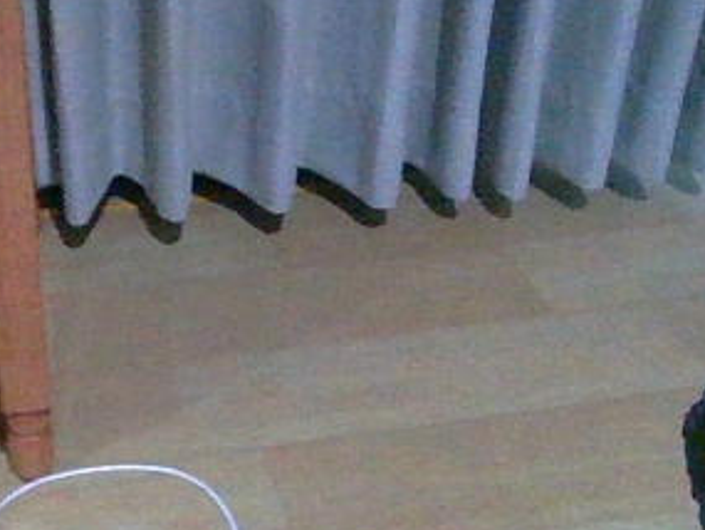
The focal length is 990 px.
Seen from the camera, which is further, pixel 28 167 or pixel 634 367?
pixel 634 367

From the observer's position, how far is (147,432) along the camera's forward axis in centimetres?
90.2

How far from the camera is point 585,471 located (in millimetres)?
935

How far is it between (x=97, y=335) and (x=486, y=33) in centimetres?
50.8

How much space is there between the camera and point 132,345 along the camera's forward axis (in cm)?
99.7

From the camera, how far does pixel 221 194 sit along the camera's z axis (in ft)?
4.008

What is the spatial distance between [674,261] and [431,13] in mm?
441

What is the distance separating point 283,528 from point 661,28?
669 mm

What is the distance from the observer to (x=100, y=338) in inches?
39.16

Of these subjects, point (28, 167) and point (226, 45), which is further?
point (226, 45)

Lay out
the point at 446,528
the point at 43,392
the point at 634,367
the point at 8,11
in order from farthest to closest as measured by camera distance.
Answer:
1. the point at 634,367
2. the point at 446,528
3. the point at 43,392
4. the point at 8,11

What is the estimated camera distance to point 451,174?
1.134 metres

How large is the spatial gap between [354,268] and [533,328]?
203 mm

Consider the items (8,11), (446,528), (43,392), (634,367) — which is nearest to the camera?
(8,11)

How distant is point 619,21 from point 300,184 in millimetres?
385

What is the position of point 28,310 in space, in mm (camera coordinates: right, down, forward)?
(-225, 32, 664)

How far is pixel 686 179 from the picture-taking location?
1336 mm

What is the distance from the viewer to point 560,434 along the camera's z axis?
3.192 feet

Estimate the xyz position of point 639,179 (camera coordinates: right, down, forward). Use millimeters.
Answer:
(337, -104, 1236)

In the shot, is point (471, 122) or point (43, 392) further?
point (471, 122)

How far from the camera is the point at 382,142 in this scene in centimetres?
104.8

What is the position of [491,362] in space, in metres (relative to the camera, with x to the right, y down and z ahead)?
(0.138, 0.099, 1.052)

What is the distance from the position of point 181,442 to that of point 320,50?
0.418 metres
